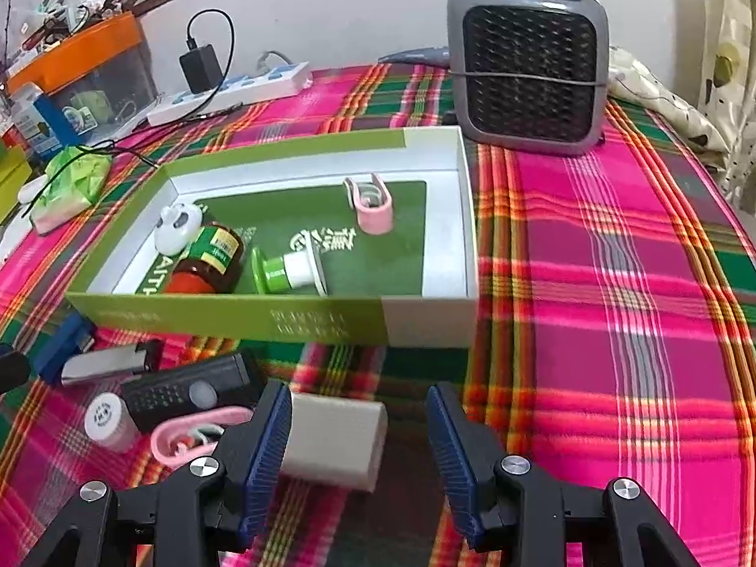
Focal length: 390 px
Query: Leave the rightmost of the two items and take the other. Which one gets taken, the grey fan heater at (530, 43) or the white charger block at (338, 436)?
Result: The white charger block
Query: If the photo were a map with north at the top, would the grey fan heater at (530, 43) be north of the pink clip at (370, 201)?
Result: Yes
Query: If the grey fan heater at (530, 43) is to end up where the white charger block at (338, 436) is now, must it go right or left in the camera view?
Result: Left
